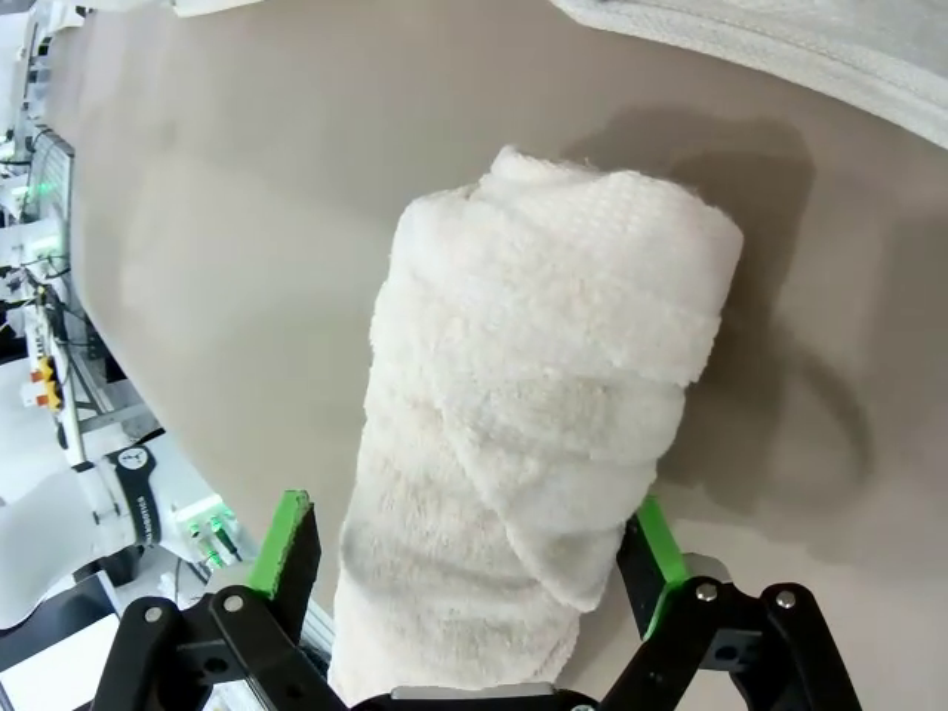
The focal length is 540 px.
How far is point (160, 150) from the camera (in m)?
0.316
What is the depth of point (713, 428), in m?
0.142
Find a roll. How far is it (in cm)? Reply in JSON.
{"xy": [532, 446], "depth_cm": 10.2}
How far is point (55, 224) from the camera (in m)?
1.211
